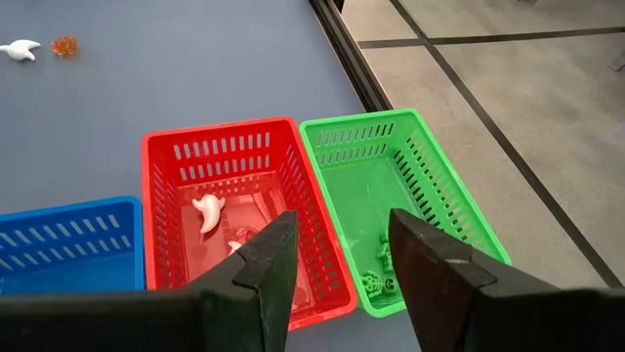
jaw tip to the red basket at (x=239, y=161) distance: 179 mm
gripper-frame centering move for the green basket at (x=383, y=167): Right: 60 mm, down: 46 mm
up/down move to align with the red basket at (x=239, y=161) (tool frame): Down: 28 mm
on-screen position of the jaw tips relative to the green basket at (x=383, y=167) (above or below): Below
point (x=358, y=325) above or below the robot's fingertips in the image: Below
